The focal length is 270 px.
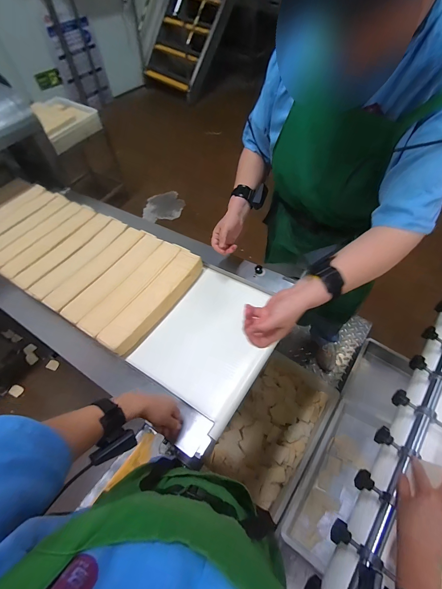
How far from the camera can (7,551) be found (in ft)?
0.588

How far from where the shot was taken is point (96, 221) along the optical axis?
1013 mm

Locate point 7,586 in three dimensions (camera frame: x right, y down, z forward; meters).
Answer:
(-0.128, 0.176, 0.163)

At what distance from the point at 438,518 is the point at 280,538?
38.24 inches

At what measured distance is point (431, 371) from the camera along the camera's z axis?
586 mm

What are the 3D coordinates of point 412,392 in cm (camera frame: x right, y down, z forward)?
(44.3, 22.7, 60.9)

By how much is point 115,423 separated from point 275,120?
2.410 ft

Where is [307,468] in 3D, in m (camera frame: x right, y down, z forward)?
(0.389, 0.786, 1.191)

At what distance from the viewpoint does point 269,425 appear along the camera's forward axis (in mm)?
1255

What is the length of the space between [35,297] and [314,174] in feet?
2.720

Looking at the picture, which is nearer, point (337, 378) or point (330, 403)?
point (330, 403)

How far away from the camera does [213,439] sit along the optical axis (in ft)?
1.910

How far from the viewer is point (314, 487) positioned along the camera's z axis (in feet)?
4.031

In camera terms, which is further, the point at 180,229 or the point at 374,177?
the point at 180,229

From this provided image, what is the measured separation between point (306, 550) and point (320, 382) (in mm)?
705

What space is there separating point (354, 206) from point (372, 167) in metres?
0.075

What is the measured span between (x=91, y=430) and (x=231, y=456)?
3.370 feet

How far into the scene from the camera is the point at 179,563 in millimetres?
201

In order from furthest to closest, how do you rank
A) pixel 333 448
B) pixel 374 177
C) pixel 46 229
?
pixel 333 448, pixel 46 229, pixel 374 177

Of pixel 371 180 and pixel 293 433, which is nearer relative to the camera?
pixel 371 180

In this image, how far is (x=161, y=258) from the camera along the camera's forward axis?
0.863 metres

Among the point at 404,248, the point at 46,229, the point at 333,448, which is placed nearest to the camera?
the point at 404,248

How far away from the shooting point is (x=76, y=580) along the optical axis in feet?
0.556
